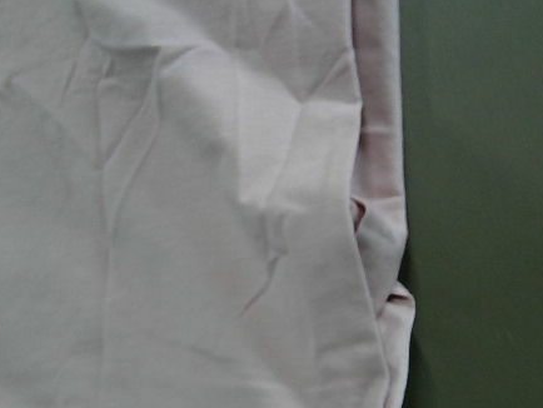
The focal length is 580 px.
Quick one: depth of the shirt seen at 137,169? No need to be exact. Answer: Maybe 0.24m.
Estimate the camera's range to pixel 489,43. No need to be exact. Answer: Close to 0.21m.
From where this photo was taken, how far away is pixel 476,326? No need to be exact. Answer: Somewhere near 0.21m.
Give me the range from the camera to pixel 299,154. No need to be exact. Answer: 0.22m, roughly.
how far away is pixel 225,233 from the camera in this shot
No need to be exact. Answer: Its depth is about 0.23m.
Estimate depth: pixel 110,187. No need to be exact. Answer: Approximately 0.25m.
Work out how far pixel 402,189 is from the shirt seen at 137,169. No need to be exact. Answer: 0.11m or so.
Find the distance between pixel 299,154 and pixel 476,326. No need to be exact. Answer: About 0.09m.
